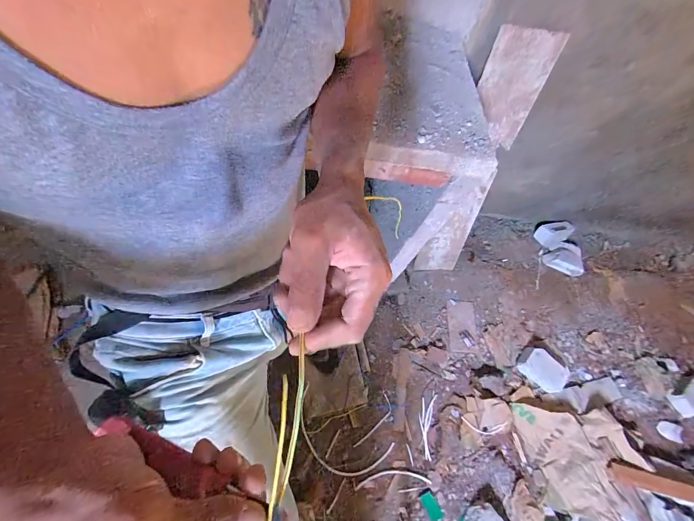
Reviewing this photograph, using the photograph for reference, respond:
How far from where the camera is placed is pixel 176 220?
0.277 meters

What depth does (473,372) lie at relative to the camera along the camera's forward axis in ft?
4.761

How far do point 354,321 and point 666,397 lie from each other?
6.942ft

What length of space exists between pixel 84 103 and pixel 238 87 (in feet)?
0.269

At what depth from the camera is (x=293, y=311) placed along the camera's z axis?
22.7 cm

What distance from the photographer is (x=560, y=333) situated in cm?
164.0

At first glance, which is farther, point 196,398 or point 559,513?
point 559,513

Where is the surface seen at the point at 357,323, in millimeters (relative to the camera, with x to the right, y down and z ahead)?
(8, 44, 222)

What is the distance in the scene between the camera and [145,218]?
0.267 m

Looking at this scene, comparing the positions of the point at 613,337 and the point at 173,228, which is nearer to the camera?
the point at 173,228

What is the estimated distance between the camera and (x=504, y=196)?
1699 millimetres

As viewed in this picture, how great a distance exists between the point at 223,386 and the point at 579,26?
4.330ft

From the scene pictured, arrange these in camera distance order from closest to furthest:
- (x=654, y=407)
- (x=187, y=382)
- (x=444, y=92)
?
(x=187, y=382) < (x=444, y=92) < (x=654, y=407)

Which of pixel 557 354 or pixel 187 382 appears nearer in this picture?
pixel 187 382

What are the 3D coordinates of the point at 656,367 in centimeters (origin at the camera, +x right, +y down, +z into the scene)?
(154.8, 53.2, 158.5)

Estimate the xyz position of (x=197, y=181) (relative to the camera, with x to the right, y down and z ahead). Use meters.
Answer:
(-0.118, -0.062, 0.250)

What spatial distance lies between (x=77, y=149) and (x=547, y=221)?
6.714ft

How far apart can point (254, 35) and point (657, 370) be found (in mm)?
2226

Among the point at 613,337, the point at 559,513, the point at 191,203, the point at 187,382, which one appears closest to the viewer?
the point at 191,203

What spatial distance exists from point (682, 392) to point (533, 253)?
0.902 m

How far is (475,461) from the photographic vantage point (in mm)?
1279

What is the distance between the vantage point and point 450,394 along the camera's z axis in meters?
1.388

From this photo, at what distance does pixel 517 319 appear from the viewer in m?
1.619
